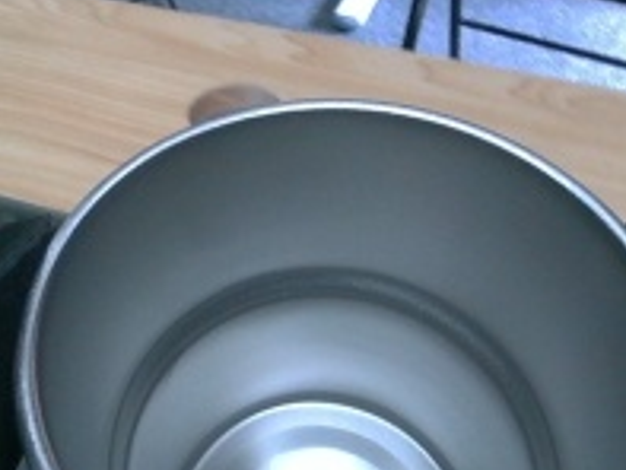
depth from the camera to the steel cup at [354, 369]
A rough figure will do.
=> Depth: 0.12 m.
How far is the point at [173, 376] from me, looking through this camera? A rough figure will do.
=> Somewhere near 0.11 m.
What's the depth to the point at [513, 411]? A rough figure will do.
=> I'd say 0.11 m.
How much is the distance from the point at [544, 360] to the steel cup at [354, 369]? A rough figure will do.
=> Somewhere around 0.03 m.
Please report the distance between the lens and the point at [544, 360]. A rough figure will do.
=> Close to 0.10 m.
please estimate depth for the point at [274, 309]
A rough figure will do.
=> Roughly 0.12 m from the viewpoint.
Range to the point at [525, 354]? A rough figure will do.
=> 0.10 m or so.
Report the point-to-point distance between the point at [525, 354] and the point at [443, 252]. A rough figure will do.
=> roughly 0.02 m
